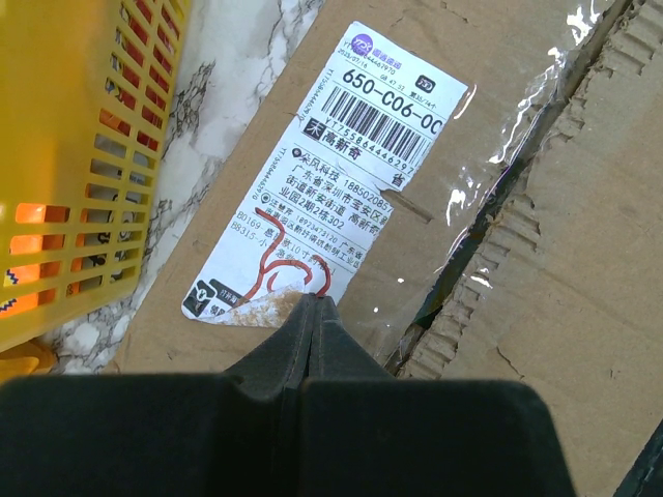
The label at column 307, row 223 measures 0.049 metres across.
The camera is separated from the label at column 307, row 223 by 0.149 metres.
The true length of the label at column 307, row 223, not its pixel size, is 0.104 metres.
